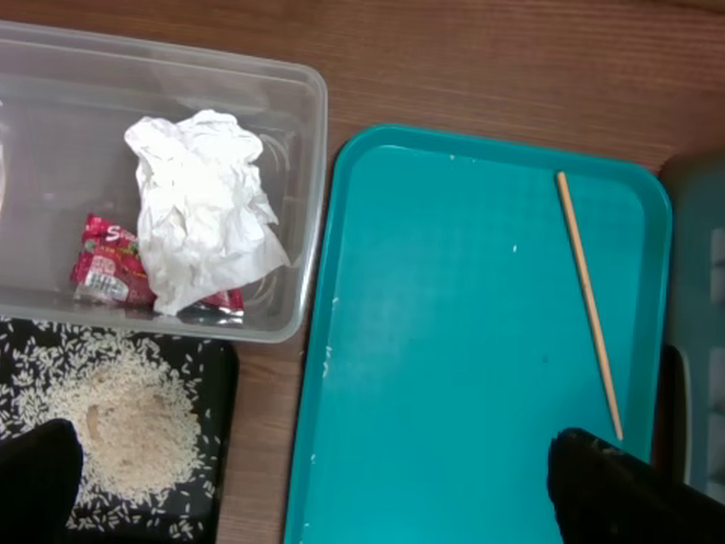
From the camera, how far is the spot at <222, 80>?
0.348 m
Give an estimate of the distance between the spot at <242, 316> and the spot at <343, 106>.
0.203 m
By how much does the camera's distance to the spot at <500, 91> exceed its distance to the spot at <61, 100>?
0.071 m
